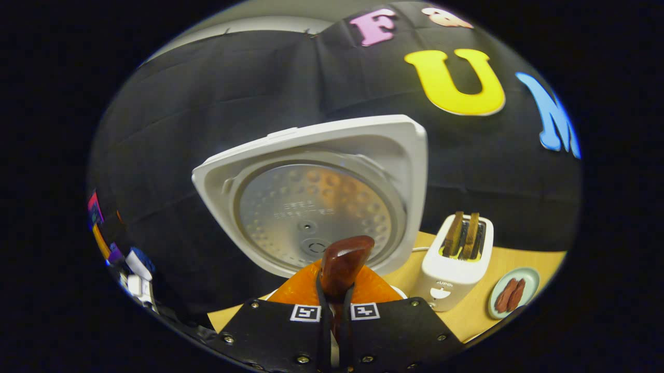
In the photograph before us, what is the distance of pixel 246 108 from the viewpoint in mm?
705

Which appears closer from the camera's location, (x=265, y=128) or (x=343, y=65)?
(x=343, y=65)

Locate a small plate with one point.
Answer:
[528, 281]

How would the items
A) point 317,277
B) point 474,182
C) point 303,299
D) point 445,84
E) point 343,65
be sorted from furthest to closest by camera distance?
point 343,65 > point 474,182 > point 445,84 > point 317,277 > point 303,299

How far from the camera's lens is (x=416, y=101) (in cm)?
44.8

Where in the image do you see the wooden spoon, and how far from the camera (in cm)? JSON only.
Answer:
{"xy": [342, 264], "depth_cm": 8.4}

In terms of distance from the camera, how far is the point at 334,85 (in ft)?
1.854

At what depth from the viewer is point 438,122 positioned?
0.429 meters

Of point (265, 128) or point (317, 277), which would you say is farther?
point (265, 128)

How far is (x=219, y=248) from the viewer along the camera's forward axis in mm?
752

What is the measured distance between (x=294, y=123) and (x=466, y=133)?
0.696 m

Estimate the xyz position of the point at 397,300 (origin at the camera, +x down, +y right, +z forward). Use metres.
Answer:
(0.069, 0.035, 0.067)

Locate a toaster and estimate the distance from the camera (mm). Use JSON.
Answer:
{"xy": [456, 264], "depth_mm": 196}

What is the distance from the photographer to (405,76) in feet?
1.389

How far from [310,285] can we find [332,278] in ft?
0.069

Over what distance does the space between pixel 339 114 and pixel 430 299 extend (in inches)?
28.52

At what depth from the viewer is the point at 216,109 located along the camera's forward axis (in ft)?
2.030

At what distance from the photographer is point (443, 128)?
425 mm

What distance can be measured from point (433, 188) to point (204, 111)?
1.125 metres

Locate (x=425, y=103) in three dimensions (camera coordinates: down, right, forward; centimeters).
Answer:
(-32.5, 31.0, 43.1)
